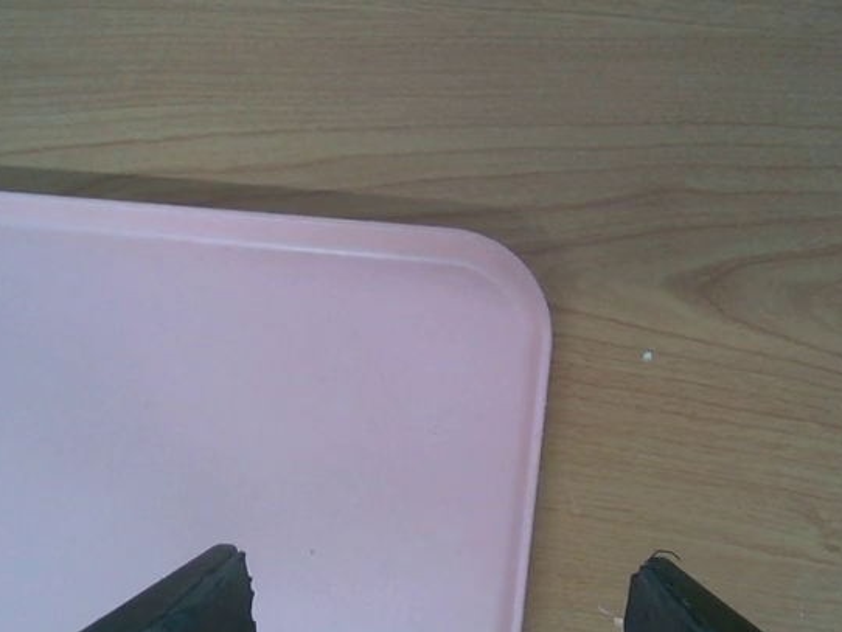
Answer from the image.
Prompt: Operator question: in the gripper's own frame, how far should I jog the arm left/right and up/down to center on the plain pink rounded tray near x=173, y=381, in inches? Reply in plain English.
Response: The sideways and vertical offset from the gripper's axis to the plain pink rounded tray near x=173, y=381 is 3.7 inches to the left and 0.9 inches down.

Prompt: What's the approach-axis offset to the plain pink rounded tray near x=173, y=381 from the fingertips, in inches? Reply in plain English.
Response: Estimated 4.5 inches.

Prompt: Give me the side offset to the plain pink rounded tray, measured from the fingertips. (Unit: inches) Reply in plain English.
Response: Roughly 3.7 inches to the left for the plain pink rounded tray.

